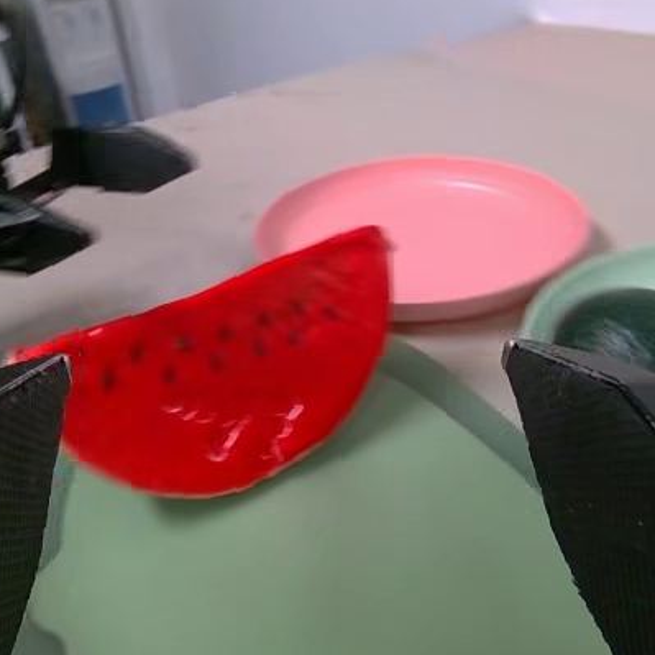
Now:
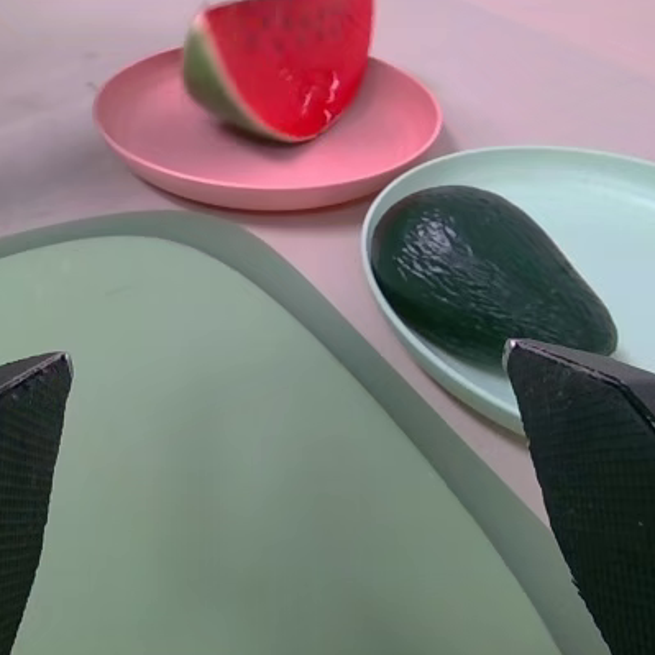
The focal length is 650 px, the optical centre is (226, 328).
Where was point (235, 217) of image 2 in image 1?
[396, 328]
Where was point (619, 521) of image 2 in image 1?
on the gripper
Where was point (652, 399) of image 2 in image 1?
on the gripper
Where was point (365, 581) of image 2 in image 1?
out of view
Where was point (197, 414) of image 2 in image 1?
[380, 518]
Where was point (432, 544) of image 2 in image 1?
hidden
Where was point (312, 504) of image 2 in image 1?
[502, 609]
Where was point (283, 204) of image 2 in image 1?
[442, 314]
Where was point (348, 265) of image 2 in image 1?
hidden
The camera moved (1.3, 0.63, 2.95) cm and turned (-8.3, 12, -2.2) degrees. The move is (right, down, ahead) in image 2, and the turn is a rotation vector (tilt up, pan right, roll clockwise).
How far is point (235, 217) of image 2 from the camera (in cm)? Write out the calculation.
Match in image 1: (396, 328)
Lens distortion: small
With the camera's turn undone = (396, 328) rotated by (8.3, -12, 2.2) degrees = (259, 238)
Shift in x = 259 - 235 = 24 px
Pixels from centre = 259 - 226 = 33 px
Depth = (focal length * move right - pixels from centre * move ahead) / shift = (650 * 1.3 - 33 * 2.95) / 24 = (845 - 97.35) / 24 = 747.65 / 24 = 31.2 cm
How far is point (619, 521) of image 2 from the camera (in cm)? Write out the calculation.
Match in image 1: it moves with the camera, so can't triangulate
Depth by eye ≈ 7.3 cm
